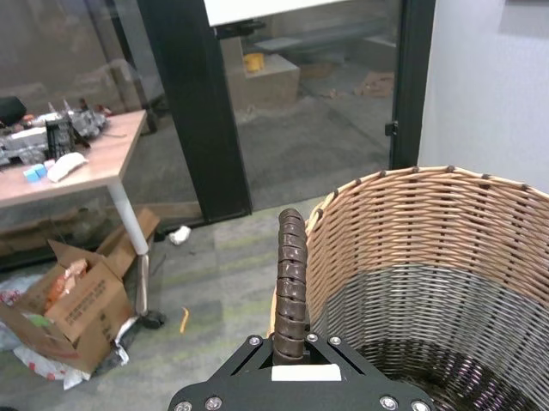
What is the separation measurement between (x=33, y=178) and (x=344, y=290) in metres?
1.086

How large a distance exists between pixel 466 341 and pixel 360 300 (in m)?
0.098

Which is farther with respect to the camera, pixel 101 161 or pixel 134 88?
pixel 134 88

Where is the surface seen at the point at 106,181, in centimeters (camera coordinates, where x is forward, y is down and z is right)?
(99.9, -7.2, -50.4)

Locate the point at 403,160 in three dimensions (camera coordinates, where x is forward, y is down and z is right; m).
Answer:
(2.025, -0.267, 0.771)

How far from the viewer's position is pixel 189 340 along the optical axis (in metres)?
1.336

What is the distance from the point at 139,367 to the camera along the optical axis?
4.142 ft

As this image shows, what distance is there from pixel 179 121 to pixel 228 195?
48.6cm

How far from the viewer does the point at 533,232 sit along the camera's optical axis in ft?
1.022

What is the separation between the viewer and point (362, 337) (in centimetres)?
35.2

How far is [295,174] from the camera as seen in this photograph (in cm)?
195.4

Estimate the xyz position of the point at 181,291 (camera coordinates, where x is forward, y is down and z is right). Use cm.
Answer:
(155.6, 39.9, -43.1)

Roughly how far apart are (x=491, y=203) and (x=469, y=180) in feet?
0.100

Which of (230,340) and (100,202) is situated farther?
(100,202)

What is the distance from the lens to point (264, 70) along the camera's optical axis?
1.610 m

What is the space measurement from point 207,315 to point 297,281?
142.4 cm

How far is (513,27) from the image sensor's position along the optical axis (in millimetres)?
1224

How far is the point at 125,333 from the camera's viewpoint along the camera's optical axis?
1.370 m

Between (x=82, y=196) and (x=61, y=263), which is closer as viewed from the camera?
(x=61, y=263)

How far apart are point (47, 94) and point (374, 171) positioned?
1737mm

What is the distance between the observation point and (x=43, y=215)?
1862 millimetres
